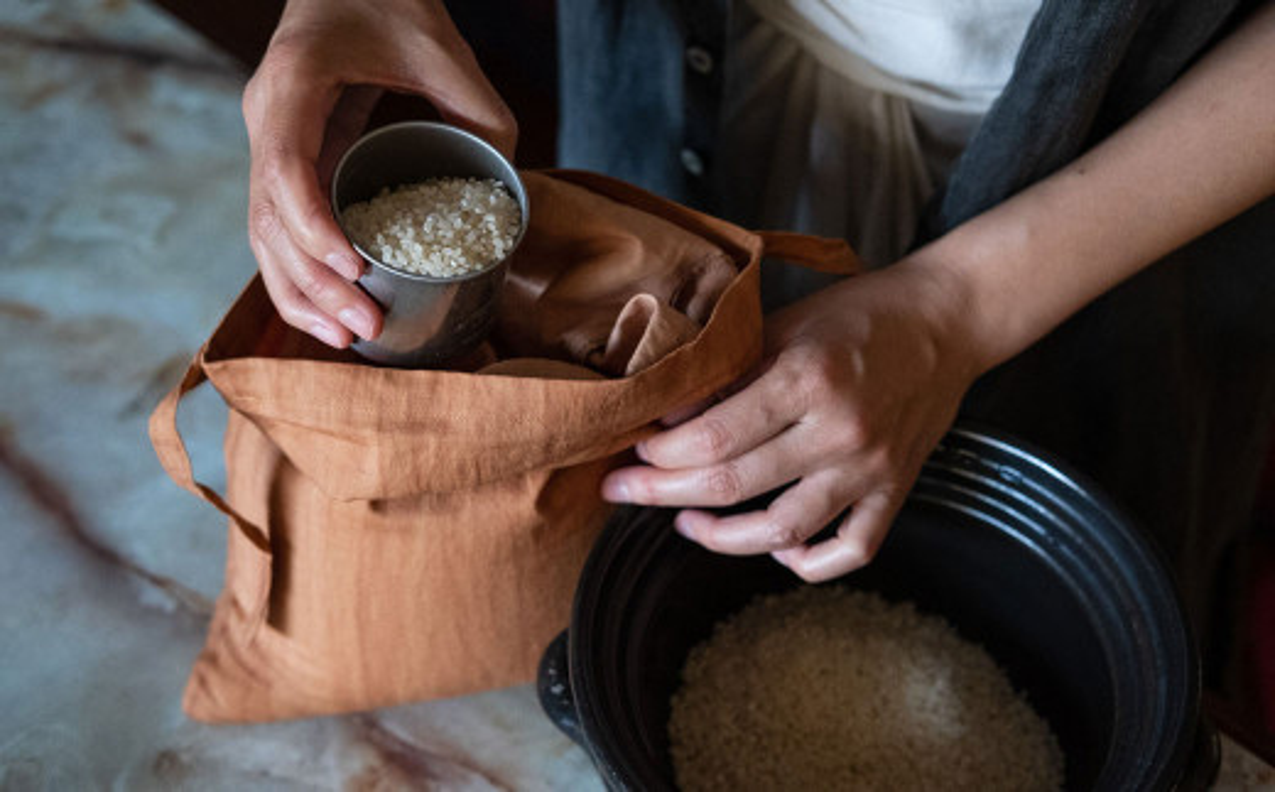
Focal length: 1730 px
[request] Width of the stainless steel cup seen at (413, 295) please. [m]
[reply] 0.064
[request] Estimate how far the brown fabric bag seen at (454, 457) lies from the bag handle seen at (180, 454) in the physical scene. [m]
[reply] 0.114
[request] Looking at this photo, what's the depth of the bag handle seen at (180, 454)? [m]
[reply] 0.678
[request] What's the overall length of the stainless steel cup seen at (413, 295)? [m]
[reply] 0.093
